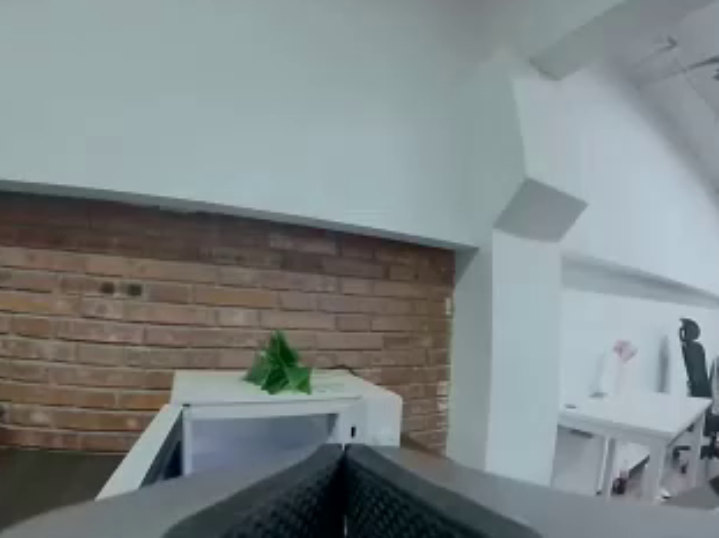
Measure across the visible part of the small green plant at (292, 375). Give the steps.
Actual size ≈ 12.7 cm
Edges: (259, 353), (311, 388)
Size in the image = √((311 − 259)² + (388 − 353)²) = 63 px
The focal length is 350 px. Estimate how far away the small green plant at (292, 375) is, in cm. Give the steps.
Distance = focal length × actual size ÷ size in the image = 350 × 12.7 ÷ 63 = 70.6 cm
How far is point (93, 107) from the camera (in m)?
0.689
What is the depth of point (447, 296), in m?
1.256
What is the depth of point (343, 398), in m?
0.644
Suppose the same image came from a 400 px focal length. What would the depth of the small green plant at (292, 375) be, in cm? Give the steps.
Distance = focal length × actual size ÷ size in the image = 400 × 12.7 ÷ 63 = 80.6 cm
